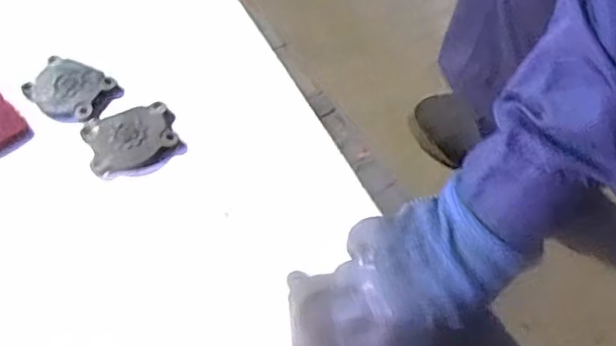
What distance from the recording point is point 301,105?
60.7cm

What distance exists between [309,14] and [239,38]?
0.734 feet

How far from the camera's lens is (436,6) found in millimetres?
855

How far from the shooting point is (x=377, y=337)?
400mm

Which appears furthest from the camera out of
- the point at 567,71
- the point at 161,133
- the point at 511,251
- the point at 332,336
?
the point at 161,133

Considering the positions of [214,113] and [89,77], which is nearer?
[89,77]

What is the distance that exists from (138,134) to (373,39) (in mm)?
390

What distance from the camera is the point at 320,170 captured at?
0.604m

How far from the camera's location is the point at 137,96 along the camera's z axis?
840mm

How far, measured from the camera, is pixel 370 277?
40.2 cm

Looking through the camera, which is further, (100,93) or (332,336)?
(100,93)

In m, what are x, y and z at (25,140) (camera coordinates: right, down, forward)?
(-0.270, -0.032, 0.589)

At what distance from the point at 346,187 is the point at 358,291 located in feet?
0.597

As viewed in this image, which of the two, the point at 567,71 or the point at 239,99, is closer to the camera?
the point at 567,71

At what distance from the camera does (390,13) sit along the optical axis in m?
0.859

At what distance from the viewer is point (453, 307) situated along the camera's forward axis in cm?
37.4

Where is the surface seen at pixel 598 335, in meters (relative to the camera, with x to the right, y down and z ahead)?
(0.291, 0.163, 0.618)

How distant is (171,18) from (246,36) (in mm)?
172

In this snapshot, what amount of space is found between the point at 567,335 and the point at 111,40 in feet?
2.323

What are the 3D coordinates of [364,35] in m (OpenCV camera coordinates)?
(0.078, -0.189, 0.845)

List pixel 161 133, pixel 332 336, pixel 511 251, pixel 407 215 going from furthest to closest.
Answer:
1. pixel 161 133
2. pixel 332 336
3. pixel 407 215
4. pixel 511 251

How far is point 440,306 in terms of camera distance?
0.377 meters

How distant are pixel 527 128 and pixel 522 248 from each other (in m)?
0.074
